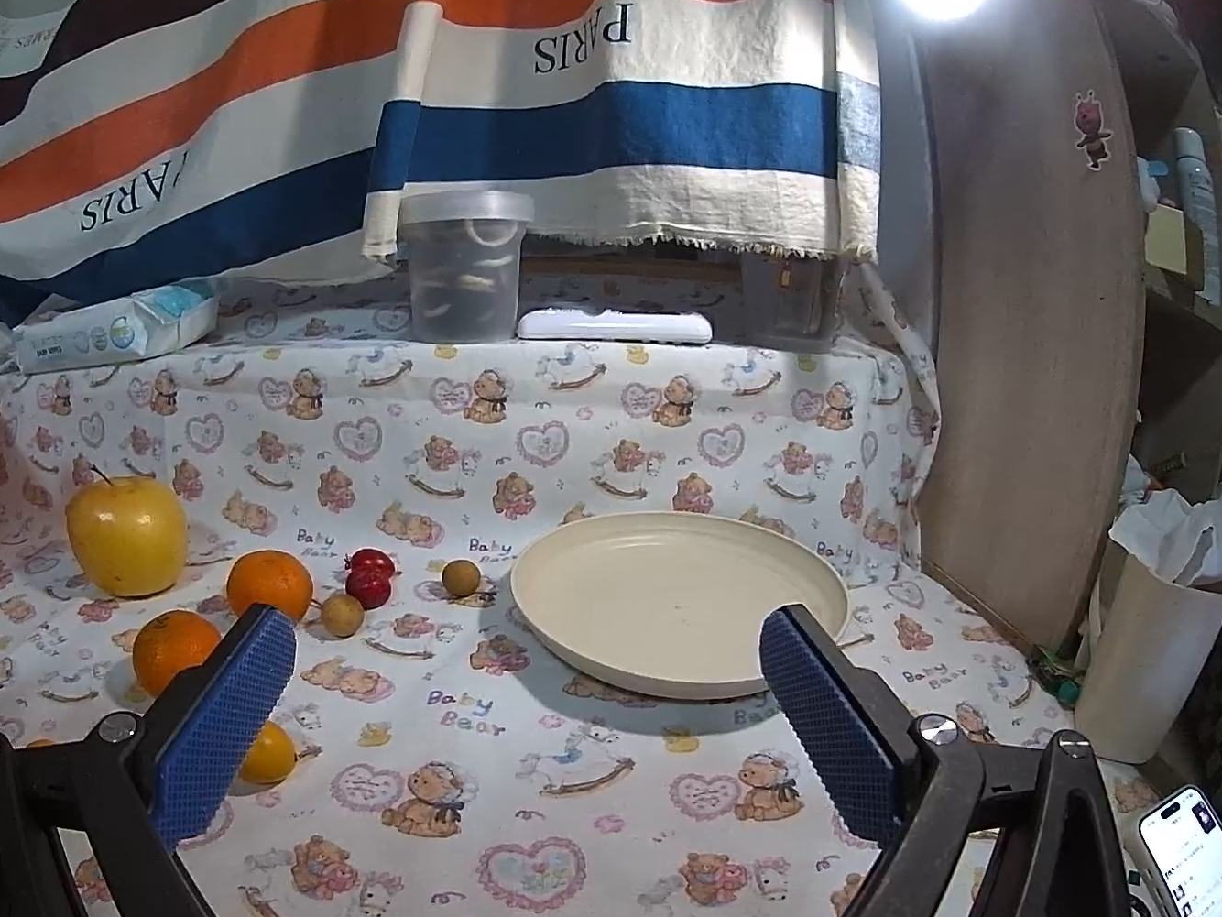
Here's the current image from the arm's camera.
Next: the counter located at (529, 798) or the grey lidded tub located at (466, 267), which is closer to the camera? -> the counter
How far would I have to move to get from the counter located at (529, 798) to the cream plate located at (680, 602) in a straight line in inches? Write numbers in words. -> six inches
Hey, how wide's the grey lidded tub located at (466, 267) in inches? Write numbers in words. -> three inches
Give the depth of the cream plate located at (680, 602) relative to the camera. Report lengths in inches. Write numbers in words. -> twelve inches
